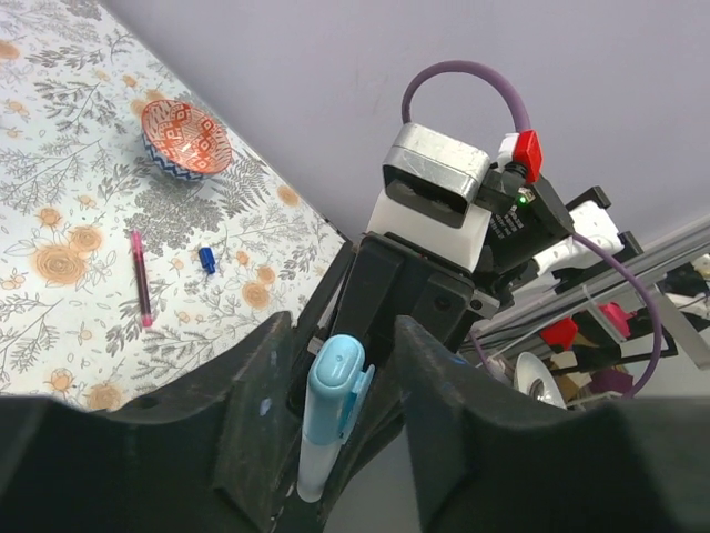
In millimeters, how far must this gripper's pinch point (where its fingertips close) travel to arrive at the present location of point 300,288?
478

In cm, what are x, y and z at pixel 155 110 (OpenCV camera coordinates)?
(-24.1, -20.2, 54.6)

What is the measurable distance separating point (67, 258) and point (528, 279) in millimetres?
436

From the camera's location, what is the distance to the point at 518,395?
91 millimetres

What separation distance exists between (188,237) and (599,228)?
474mm

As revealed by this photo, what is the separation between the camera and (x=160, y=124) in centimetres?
56.8

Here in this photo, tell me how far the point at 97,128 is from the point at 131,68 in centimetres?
15.0

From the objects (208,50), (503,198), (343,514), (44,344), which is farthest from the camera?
(208,50)

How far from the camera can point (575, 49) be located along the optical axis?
21.36 inches

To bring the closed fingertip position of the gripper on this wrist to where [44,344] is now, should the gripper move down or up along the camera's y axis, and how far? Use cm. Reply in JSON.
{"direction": "down", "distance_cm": 4.7}

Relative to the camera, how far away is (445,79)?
1.991ft

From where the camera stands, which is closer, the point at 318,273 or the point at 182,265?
the point at 182,265

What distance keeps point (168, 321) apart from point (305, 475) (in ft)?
1.092

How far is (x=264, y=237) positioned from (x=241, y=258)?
0.203 ft

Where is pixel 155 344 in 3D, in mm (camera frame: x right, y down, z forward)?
(-195, 76, 444)

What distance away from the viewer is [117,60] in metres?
0.615

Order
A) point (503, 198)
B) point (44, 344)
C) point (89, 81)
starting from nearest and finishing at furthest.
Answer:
point (503, 198) → point (44, 344) → point (89, 81)

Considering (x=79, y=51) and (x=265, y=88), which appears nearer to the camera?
(x=79, y=51)

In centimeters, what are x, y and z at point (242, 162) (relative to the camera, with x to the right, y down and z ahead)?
(-16.3, -16.9, 68.2)

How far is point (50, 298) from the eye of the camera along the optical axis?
1.313ft

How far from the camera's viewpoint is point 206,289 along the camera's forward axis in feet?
1.702

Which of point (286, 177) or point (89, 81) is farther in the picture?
point (286, 177)

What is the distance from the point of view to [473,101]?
24.17 inches

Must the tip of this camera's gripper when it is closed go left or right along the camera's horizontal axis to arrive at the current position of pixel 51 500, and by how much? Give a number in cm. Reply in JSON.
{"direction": "left", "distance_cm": 3.0}

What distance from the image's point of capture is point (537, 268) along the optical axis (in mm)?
373

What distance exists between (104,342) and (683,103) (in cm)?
71.8

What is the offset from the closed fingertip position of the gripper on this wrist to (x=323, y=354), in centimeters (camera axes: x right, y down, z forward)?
(-0.6, 0.8, -1.4)
